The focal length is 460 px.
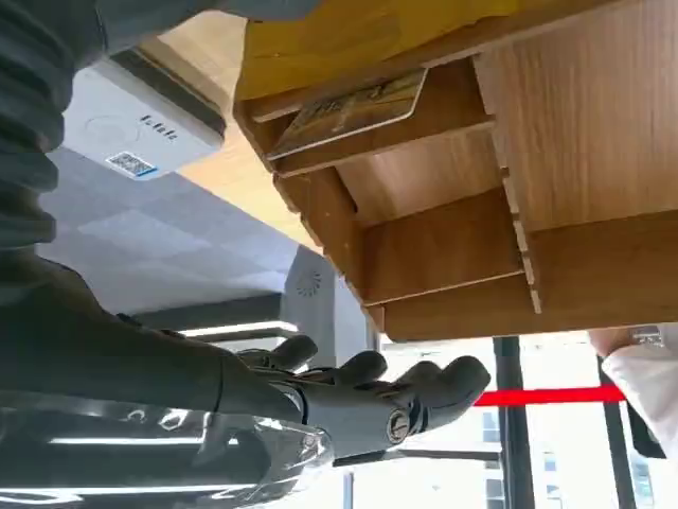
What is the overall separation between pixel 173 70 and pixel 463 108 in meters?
0.18

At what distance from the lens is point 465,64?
186 millimetres

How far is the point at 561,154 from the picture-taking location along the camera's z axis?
8.87 inches

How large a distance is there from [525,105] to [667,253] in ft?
0.36

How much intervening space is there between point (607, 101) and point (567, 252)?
8.7cm

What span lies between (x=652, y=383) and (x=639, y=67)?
0.74 metres

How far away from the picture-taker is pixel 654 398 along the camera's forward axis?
2.393 feet

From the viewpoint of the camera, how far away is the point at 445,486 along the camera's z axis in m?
3.19

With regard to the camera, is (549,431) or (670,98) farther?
(549,431)

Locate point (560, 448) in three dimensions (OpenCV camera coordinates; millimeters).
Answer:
(1530, 1334, 3044)

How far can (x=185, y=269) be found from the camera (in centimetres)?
289.1

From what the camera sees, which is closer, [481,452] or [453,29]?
[453,29]

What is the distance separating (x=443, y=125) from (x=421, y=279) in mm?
102

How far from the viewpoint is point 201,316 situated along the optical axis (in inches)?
139.61

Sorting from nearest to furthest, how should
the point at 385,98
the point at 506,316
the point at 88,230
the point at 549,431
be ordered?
the point at 385,98 < the point at 506,316 < the point at 88,230 < the point at 549,431

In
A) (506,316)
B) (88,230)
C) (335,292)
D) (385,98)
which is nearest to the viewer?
(385,98)

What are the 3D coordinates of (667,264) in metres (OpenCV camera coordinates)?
(0.170, 0.005, 0.226)

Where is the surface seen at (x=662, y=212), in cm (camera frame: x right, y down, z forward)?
(17.5, -2.3, 23.6)

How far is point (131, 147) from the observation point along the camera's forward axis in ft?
0.95

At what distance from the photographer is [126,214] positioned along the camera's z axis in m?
2.19

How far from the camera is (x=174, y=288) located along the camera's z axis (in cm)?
326.5

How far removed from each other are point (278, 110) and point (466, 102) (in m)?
0.08
